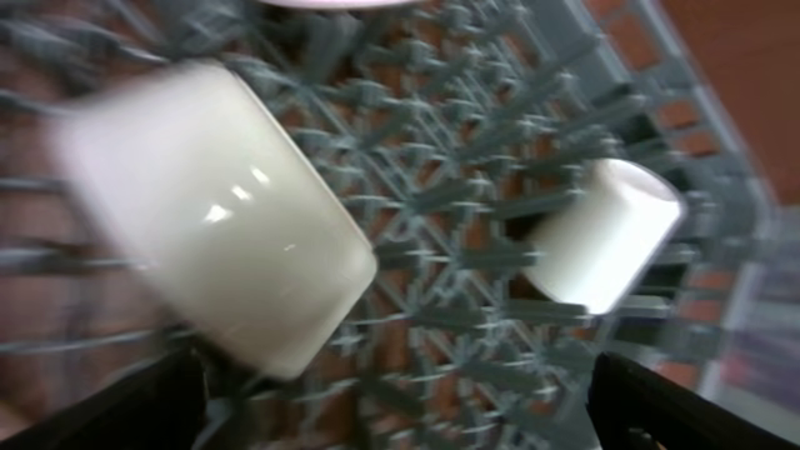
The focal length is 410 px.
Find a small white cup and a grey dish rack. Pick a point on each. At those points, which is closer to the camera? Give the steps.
Small white cup: pixel (601, 238), depth ≈ 23.7 cm
Grey dish rack: pixel (451, 101), depth ≈ 30.0 cm
Comparison: 23.7 < 30.0
Answer: small white cup
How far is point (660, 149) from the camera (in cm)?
35.2
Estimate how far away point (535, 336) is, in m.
0.319
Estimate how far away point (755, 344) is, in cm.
64.1
